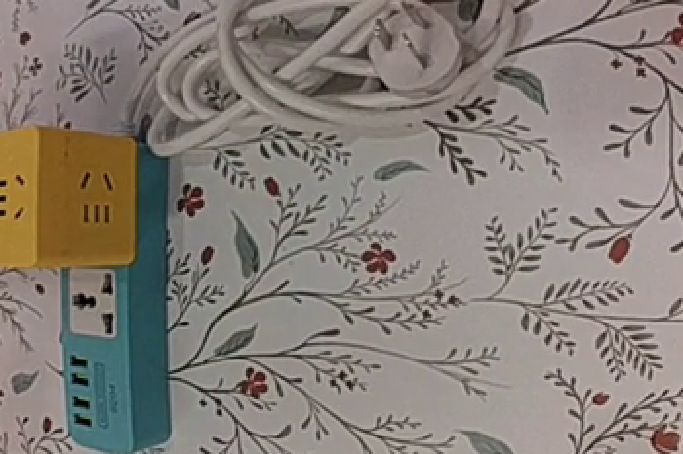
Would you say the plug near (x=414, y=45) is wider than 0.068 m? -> no
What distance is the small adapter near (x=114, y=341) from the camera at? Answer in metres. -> around 0.306 m
